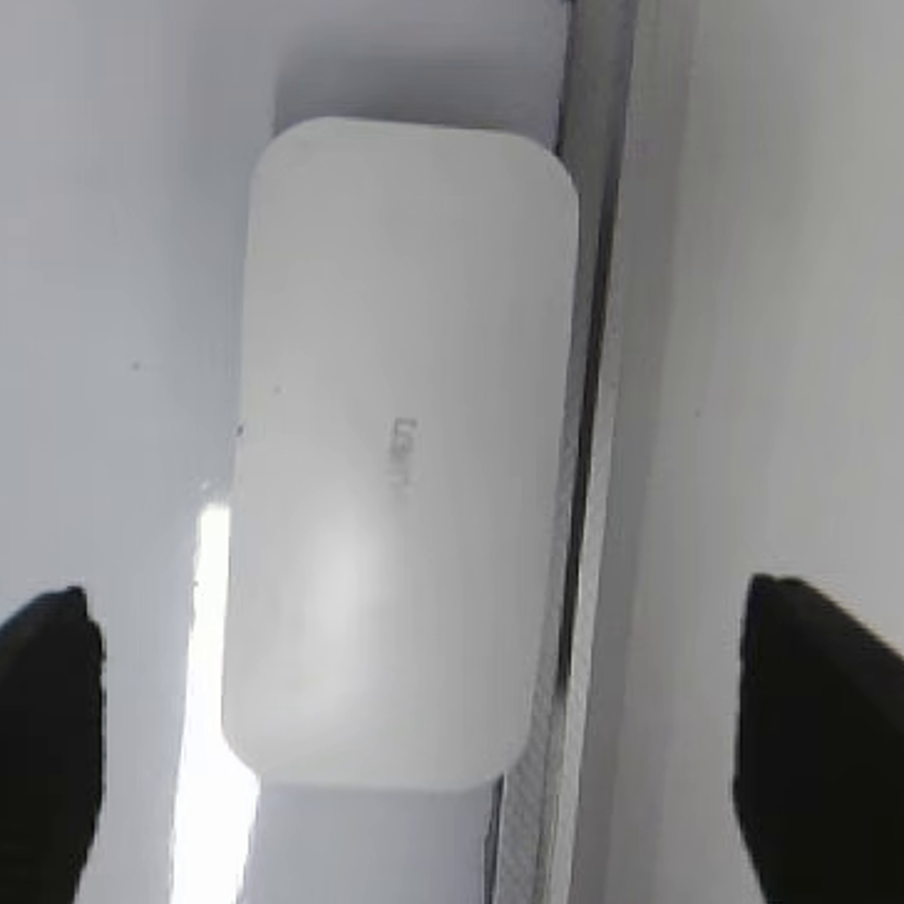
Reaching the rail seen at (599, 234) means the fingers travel 0.039 m right, 0.004 m up and 0.137 m forward.
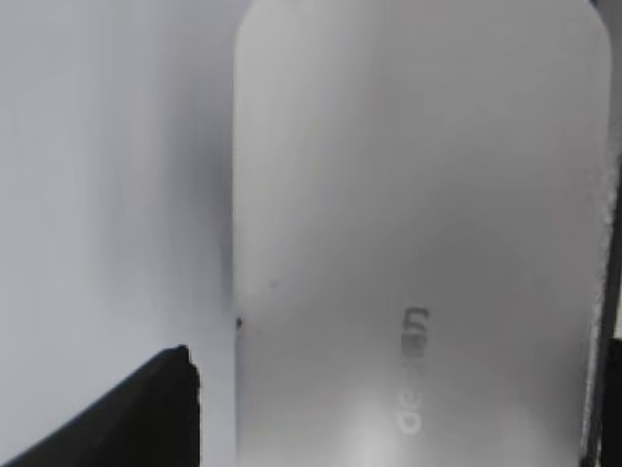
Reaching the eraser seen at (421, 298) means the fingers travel 0.004 m right, 0.016 m up and 0.004 m forward.
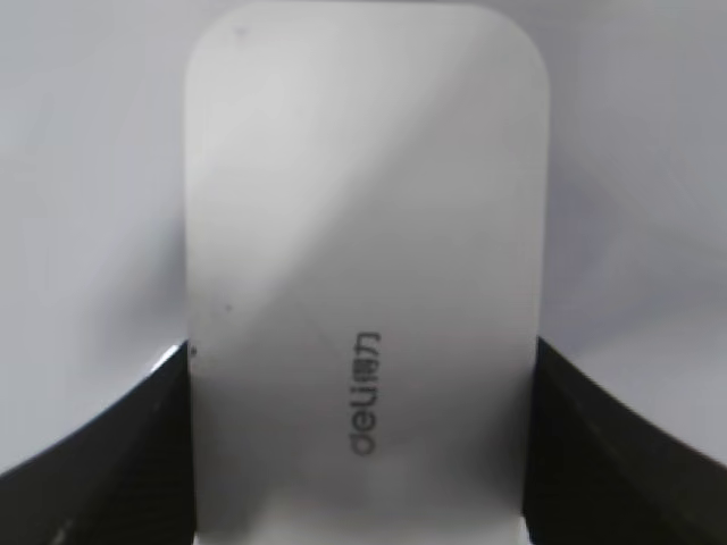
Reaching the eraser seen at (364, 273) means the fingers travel 0.000 m right, 0.031 m up and 0.015 m back.
